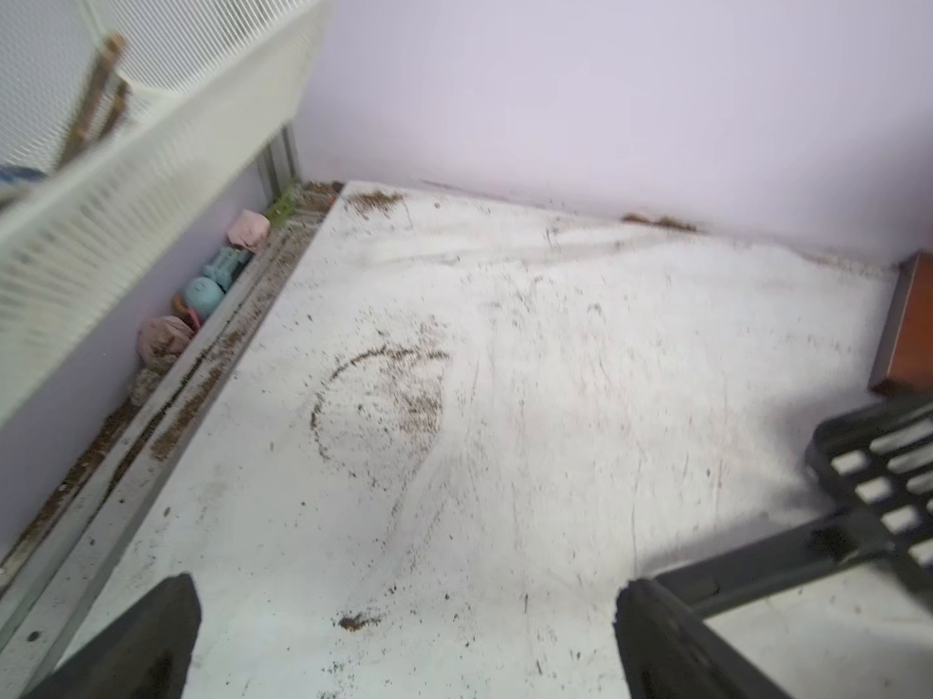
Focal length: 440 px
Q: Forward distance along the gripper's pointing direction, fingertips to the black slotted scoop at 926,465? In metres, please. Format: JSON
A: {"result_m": 0.127}
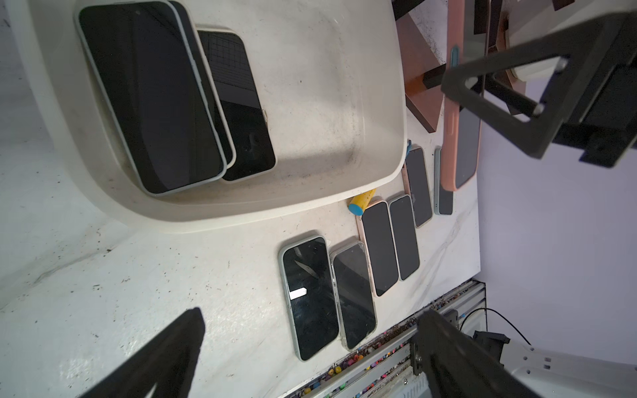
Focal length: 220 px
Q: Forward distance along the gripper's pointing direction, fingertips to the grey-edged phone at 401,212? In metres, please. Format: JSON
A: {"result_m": 0.314}
